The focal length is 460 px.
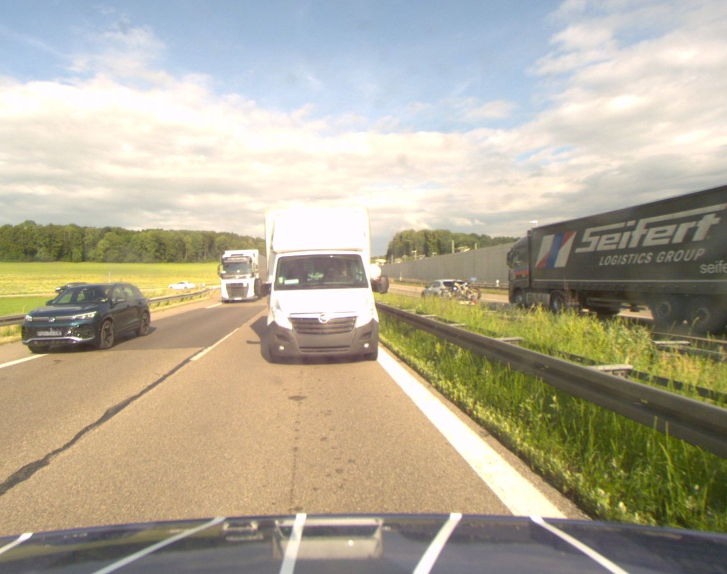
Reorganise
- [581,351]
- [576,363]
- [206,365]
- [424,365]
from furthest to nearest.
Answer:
[206,365], [424,365], [581,351], [576,363]

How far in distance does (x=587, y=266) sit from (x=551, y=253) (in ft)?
9.36

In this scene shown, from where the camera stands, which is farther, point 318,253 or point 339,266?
point 339,266

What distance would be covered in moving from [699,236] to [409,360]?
1017 cm

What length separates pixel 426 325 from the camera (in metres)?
10.1

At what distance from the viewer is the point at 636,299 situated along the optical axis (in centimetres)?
1675

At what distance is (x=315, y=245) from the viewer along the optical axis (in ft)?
29.3

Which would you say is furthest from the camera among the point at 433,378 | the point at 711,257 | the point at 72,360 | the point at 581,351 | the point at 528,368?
the point at 711,257

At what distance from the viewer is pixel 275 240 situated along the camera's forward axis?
904 cm

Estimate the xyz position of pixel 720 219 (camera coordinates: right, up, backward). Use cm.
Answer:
(903, 174, -1331)

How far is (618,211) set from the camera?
17077 millimetres

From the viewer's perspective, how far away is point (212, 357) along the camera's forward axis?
9.85m

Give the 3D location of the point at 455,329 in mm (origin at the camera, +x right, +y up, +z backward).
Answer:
(1578, -787, -8712)

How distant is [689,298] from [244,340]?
12764mm

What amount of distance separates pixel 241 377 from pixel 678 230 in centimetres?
1330

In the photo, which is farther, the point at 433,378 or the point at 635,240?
the point at 635,240

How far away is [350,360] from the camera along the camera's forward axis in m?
9.18

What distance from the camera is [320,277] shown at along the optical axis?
34.0 ft

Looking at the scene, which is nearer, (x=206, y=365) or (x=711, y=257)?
(x=206, y=365)

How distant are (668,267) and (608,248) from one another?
2.82 metres

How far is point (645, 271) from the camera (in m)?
15.8

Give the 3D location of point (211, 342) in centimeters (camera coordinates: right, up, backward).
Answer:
(-428, -152, -1210)

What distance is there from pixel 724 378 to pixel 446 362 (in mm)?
3079
